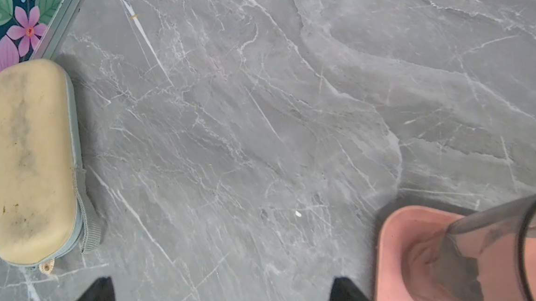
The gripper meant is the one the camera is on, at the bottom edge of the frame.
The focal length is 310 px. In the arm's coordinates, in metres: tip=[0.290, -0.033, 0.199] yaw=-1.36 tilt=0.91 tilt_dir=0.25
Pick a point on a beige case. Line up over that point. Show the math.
Beige case: at (32, 159)
Spot straight below the gripper: (233, 285)
Gap right in the image ≈ -0.170 m
Gap up in the image ≈ 0.094 m
Image right, in the arm's axes = (cos(yaw), sin(yaw)) = (cos(-1.36), sin(-1.36)) = (0.209, -0.978)
Image up, in the arm's axes = (-sin(yaw), cos(yaw)) = (0.978, 0.209)
Move = gap right * image right + gap up * image up = -0.170 * (0.209, -0.978) + 0.094 * (0.978, 0.209) = (0.056, 0.186) m
New position = tip + move = (0.290, -0.033) + (0.056, 0.186) = (0.346, 0.153) m
Length of the move = sqrt(0.056^2 + 0.186^2) = 0.194 m
Lined up to begin with (within 0.02 m)? 0.194 >= 0.02, so no
